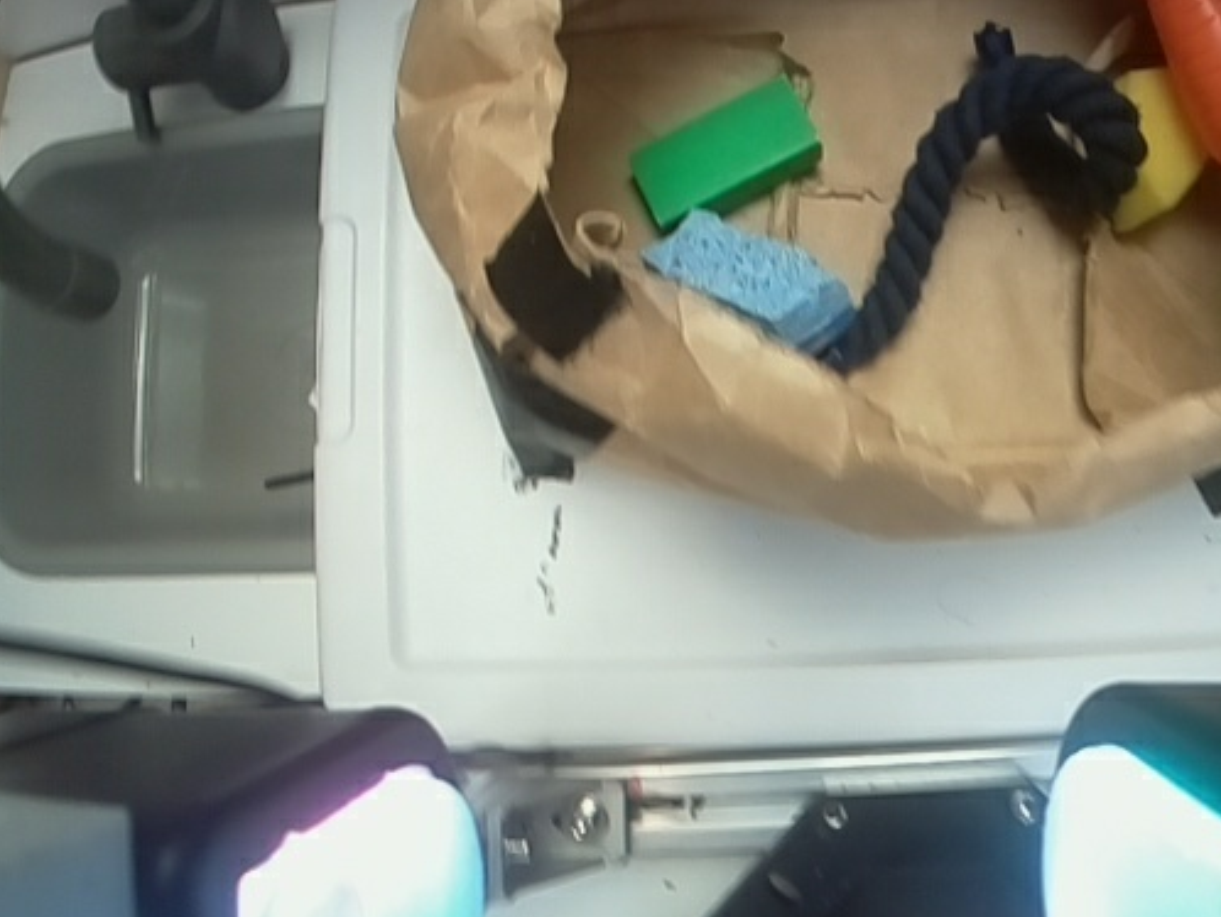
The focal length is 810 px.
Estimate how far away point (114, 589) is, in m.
0.294
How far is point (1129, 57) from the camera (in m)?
0.261
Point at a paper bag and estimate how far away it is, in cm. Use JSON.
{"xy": [1077, 369], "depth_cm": 27.4}
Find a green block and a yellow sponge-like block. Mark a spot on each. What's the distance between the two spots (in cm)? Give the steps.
Green block: pixel (756, 140), depth ≈ 26.5 cm
Yellow sponge-like block: pixel (1175, 158), depth ≈ 24.6 cm
Gap across the image ≈ 13.2 cm
Depth gap = 26.5 - 24.6 = 1.9 cm
Straight-line distance = √(gap across the image² + depth gap²) = √(13.2² + 1.9²) = 13.3 cm
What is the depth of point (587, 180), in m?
0.281
